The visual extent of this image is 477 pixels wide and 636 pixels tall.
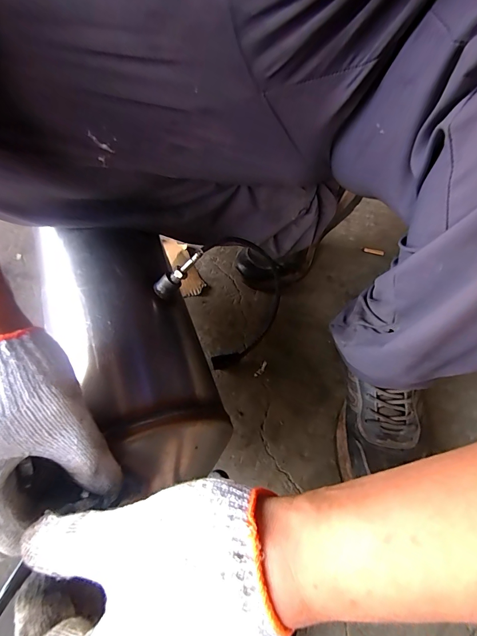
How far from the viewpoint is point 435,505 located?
137 millimetres

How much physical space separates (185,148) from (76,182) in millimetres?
102

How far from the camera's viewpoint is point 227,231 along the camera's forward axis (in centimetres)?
48.2

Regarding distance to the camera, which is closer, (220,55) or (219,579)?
(219,579)

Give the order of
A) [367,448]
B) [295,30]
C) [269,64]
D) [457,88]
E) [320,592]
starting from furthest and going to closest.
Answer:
[367,448] → [269,64] → [295,30] → [457,88] → [320,592]

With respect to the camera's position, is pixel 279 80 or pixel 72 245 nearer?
pixel 279 80

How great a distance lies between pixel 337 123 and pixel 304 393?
0.34 m

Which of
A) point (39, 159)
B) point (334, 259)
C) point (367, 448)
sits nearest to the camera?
point (39, 159)

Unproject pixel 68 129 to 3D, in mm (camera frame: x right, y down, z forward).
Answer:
(-132, -147, 270)

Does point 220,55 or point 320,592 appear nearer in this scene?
point 320,592

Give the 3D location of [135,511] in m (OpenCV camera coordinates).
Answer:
(-0.052, 0.097, 0.173)

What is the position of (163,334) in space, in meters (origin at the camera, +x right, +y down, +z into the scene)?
(-0.073, 0.017, 0.340)

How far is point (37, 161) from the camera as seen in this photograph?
27.1 cm

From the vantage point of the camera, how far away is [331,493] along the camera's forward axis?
6.51 inches

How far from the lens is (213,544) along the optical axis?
0.15 meters

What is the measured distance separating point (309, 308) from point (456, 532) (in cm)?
46.8

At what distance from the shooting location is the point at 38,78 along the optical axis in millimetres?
243

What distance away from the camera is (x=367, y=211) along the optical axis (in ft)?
2.47

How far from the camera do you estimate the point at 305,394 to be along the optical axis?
49.6 cm

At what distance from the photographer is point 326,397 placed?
0.49 meters

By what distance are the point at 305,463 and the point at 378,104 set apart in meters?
0.38

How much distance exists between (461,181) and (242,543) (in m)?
0.20

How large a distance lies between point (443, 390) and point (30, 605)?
52.6cm
